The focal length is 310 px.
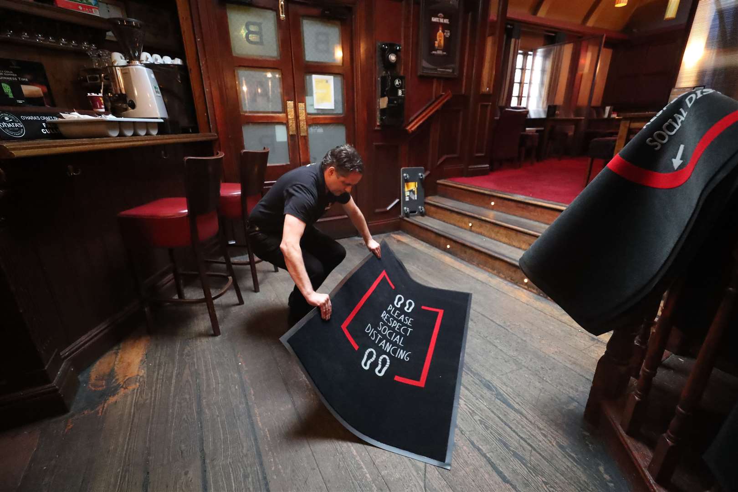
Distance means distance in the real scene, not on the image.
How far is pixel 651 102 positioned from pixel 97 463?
35.6 ft

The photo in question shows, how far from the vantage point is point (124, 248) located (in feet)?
6.16

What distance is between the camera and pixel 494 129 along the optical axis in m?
4.62

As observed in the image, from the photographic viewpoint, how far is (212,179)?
1602 millimetres

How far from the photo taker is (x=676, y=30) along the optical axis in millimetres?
6867

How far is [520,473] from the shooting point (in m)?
1.07

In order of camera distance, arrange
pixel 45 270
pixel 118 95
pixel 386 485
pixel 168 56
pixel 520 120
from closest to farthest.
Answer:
pixel 386 485
pixel 45 270
pixel 118 95
pixel 168 56
pixel 520 120

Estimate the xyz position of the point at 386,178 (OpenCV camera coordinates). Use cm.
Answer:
(21, -77, 351)

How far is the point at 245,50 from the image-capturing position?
264cm

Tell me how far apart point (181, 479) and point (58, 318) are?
3.33 ft

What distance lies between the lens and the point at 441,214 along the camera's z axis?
11.6 feet

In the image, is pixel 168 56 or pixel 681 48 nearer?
pixel 168 56

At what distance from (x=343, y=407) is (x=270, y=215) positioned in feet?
3.45

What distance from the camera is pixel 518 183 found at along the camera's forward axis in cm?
381

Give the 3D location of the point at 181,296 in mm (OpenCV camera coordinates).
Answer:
(-1259, 337, 2062)

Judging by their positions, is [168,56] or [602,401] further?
[168,56]

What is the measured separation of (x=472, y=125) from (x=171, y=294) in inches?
145

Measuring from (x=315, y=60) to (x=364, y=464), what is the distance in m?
3.11

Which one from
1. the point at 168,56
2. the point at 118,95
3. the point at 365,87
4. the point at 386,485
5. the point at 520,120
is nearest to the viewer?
the point at 386,485

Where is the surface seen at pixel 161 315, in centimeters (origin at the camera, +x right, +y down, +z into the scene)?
(-136, 46, 202)

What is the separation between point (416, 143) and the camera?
3588 mm

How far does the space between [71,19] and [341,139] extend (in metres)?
2.02

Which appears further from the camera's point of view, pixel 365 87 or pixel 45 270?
pixel 365 87
